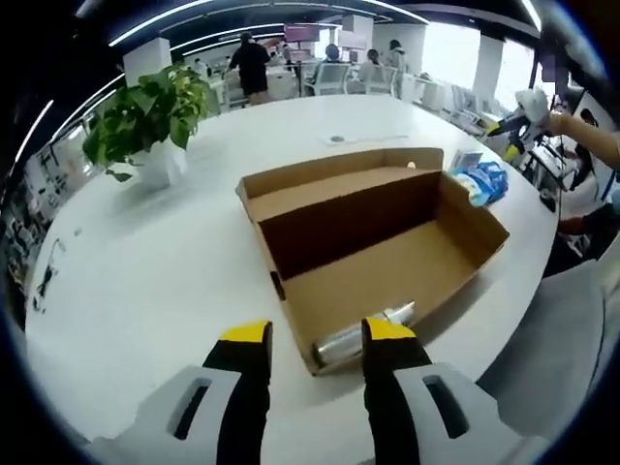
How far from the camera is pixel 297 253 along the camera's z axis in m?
0.254

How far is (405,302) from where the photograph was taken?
0.230 m

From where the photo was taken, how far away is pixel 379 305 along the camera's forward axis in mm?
229

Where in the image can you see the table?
[145, 290]

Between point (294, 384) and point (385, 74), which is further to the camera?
point (385, 74)

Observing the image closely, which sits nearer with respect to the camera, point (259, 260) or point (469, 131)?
point (259, 260)

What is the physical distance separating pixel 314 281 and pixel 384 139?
488 mm

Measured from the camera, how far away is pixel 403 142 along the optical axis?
0.535 meters

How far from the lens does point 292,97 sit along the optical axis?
256.4cm

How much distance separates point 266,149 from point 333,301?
0.426m

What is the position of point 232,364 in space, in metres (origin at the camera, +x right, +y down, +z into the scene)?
(-0.033, 0.053, 0.063)

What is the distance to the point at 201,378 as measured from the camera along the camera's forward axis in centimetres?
5.0

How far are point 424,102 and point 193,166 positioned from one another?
496.5 cm

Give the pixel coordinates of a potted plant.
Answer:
(156, 116)

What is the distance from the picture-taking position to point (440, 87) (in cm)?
302.4

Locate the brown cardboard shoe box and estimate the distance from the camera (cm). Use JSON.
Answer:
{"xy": [387, 262], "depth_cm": 27.1}

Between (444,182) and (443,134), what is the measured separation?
1.813 feet

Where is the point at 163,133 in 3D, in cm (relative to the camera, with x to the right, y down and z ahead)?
(-33.6, -21.2, 31.3)

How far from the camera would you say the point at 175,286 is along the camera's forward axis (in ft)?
0.802

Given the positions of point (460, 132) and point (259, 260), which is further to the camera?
point (460, 132)
